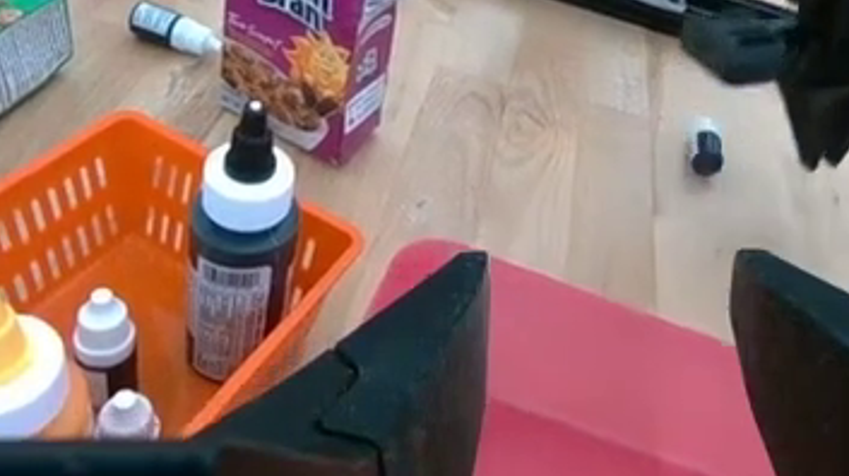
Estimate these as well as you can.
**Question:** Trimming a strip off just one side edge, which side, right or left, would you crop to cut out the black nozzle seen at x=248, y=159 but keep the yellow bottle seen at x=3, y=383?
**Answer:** right

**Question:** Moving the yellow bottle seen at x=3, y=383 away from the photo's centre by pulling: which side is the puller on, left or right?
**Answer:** left

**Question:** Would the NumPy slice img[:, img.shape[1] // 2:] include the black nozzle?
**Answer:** no

